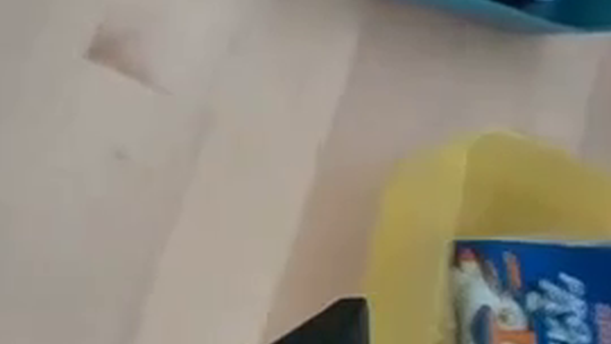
The depth of the translucent yellow tray at [419, 259] is 27.6 centimetres.
Measured from the camera, the spot at pixel [236, 157] is 29.7 centimetres away.
Measured from the camera, the closer of the spot at pixel [396, 5] and the spot at pixel [600, 69] is the spot at pixel [396, 5].
The actual distance between the translucent yellow tray at [419, 259] and the spot at pixel [236, 157] is close to 8.1 centimetres.
